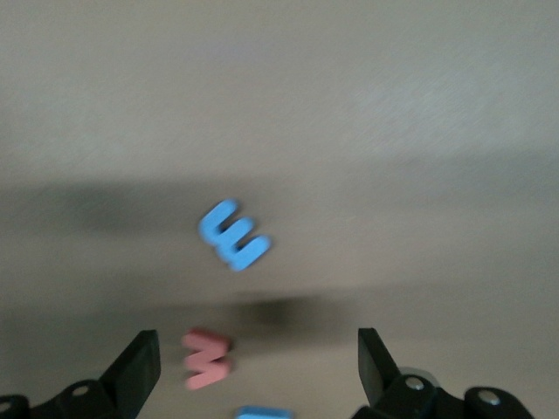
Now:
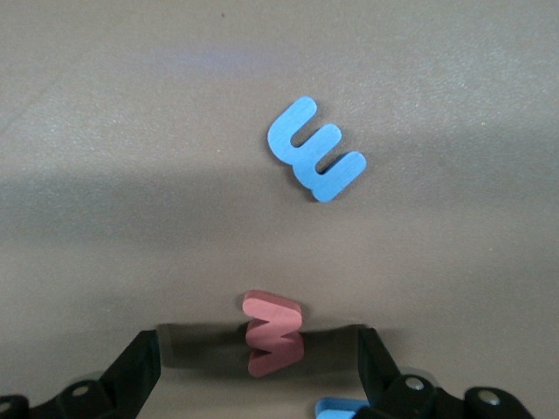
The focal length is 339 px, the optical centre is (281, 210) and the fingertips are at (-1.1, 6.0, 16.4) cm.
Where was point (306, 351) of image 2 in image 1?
[231, 371]
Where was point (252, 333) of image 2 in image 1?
[189, 359]
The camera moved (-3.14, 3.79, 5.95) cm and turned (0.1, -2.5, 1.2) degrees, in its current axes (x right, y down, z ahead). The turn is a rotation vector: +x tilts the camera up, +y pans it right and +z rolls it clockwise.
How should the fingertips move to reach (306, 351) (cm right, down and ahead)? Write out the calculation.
Match in image 1: (231, 371)
Lens distortion: small
Without the rotation = (231, 371) rotated by (-0.1, 2.5, -1.2) degrees = (249, 372)
Parallax in x = 249 − 306 = -57 px
Pixels from centre = 249 − 281 = -32 px
Depth = (focal length × move right − pixels from centre × move ahead) ÷ parallax = (339 × (-3.14) − (-32) × 5.95) ÷ (-57) = (-1064.46 − (-190.4)) ÷ (-57) = -874.06 ÷ (-57) = 15.3 cm
Right of the camera = (x − centre x) × depth ÷ focal length = (306 − 281) × 15.3 ÷ 339 = 1.1 cm
Down from the camera = (y − centre y) × depth ÷ focal length = (351 − 210) × 15.3 ÷ 339 = 6.4 cm
From the fingertips = (right, down, depth) − fingertips = (1.1, 6.4, 15.3) − (-1.1, 6.0, 16.4) = (2.2, 0.4, -1.1) cm
Is that point where the fingertips would close? maybe
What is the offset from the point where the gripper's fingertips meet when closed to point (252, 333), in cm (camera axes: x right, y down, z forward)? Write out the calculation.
Match in image 1: (189, 359)
Lens distortion: small
Without the rotation = (189, 359) rotated by (-0.1, 2.5, -1.2) degrees = (208, 360)
Parallax in x = 208 − 252 = -44 px
Pixels from centre = 208 − 281 = -73 px
Depth = (focal length × move right − pixels from centre × move ahead) ÷ parallax = (339 × (-3.14) − (-73) × 5.95) ÷ (-44) = (-1064.46 − (-434.35)) ÷ (-44) = -630.11 ÷ (-44) = 14.3 cm
Right of the camera = (x − centre x) × depth ÷ focal length = (252 − 281) × 14.3 ÷ 339 = -1.2 cm
Down from the camera = (y − centre y) × depth ÷ focal length = (333 − 210) × 14.3 ÷ 339 = 5.2 cm
From the fingertips = (right, down, depth) − fingertips = (-1.2, 5.2, 14.3) − (-1.1, 6.0, 16.4) = (-0.1, -0.8, -2.1) cm
Is that point where the fingertips would close? maybe
